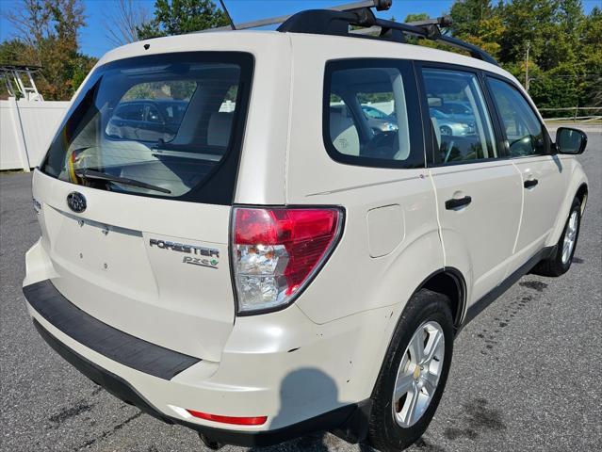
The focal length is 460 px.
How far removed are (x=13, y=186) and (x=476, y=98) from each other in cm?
1042

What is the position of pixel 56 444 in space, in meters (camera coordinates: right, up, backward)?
(-1.18, -1.06, -2.24)

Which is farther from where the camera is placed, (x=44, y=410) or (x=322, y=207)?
(x=44, y=410)

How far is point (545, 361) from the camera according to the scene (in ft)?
9.72

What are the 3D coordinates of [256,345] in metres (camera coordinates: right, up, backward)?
(-0.15, -0.40, -1.54)

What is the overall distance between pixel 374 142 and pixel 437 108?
1.89ft

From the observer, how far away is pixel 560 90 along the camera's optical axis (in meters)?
44.0

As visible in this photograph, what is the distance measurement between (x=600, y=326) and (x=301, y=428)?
2818 mm

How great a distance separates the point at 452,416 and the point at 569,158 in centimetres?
261

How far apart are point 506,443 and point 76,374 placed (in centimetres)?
244

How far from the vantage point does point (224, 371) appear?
61.9 inches

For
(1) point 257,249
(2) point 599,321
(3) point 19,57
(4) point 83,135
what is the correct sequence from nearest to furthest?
(1) point 257,249
(4) point 83,135
(2) point 599,321
(3) point 19,57

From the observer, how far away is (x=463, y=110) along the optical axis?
2.64 m

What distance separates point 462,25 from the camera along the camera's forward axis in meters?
63.4

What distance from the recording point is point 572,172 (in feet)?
13.0

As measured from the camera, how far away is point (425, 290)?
2135mm

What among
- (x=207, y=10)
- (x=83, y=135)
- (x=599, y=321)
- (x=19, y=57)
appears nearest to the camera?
(x=83, y=135)

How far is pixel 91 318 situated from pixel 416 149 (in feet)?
5.43

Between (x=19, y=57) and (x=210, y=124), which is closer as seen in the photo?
(x=210, y=124)

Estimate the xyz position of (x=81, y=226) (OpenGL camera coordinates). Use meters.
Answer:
(-0.96, 0.00, -2.02)

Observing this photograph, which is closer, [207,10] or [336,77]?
[336,77]

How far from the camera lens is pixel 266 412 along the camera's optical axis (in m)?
1.59

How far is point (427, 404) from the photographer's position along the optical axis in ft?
7.51
